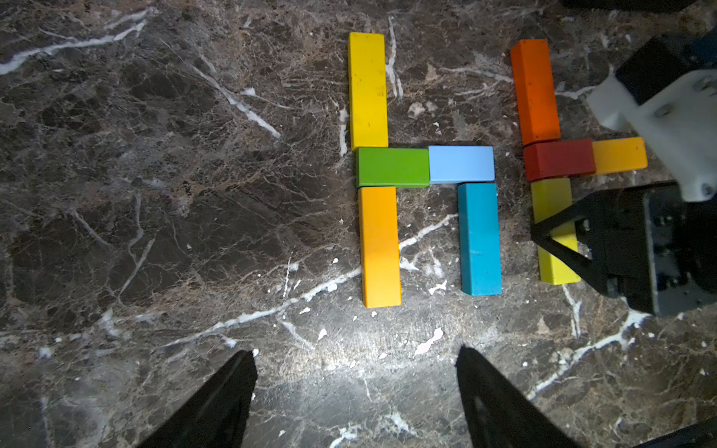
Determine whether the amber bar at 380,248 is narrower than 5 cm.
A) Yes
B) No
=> A
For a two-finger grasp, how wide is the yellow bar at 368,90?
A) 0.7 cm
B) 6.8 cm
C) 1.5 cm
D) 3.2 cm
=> D
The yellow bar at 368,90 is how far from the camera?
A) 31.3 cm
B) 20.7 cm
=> B
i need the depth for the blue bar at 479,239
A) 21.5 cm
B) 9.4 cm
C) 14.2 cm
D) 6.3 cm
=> A
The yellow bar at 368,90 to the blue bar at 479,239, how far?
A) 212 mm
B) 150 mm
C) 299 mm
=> B
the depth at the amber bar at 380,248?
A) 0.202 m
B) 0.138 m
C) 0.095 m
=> A
